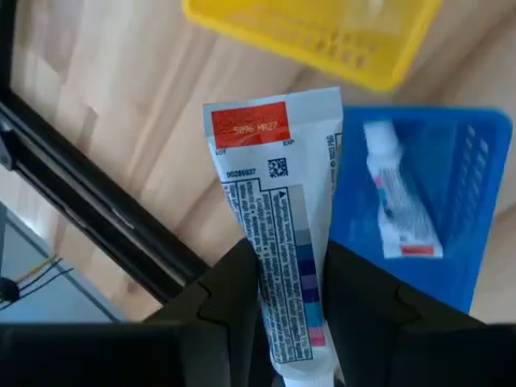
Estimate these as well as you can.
- Looking at this picture, how long is the red label near (253, 125)?
- 0.7 inches
